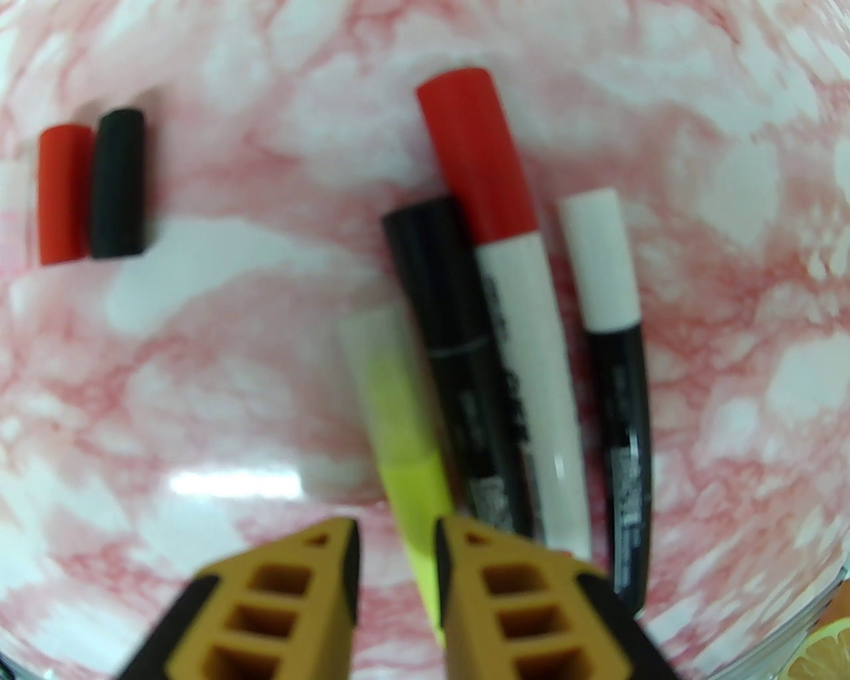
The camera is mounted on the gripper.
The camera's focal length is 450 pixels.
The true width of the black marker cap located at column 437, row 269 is 1.6 centimetres.
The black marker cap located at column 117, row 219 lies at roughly 8.7 centimetres from the camera.
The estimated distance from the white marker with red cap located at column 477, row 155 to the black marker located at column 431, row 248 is 2.2 centimetres.
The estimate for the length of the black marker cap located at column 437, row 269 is 3.0 centimetres.
